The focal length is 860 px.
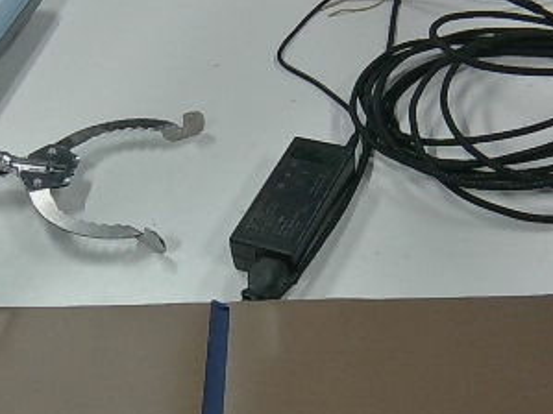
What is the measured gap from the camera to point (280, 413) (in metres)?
0.389

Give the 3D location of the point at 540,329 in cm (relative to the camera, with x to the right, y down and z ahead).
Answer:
(12.3, 5.8, 40.9)

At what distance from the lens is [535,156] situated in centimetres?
58.7

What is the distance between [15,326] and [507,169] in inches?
13.06

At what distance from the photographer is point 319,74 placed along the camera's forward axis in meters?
0.704

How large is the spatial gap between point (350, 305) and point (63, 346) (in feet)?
0.480

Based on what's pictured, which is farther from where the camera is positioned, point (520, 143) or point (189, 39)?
point (189, 39)

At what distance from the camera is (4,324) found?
44.3 cm

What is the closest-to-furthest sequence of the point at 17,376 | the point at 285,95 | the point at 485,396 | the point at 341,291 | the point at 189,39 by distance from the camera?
the point at 485,396
the point at 17,376
the point at 341,291
the point at 285,95
the point at 189,39

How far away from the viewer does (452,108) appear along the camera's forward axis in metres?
0.650

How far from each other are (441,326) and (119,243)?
25.4 centimetres

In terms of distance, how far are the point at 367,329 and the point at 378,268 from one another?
132mm

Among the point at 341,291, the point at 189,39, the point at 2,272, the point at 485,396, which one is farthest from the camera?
the point at 189,39

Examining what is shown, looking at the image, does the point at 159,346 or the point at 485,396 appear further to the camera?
the point at 159,346

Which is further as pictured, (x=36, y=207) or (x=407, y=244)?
(x=36, y=207)

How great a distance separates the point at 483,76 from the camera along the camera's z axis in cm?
67.3

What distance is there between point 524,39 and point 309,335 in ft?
1.211

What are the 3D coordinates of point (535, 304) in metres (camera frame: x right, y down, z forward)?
(0.123, 0.047, 0.420)

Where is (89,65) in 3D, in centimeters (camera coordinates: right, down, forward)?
(-16.3, -12.3, 74.9)

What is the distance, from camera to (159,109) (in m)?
0.691

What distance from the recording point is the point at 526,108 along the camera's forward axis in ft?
2.102

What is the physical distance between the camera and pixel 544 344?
0.403 metres

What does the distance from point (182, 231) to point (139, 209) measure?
0.041 meters
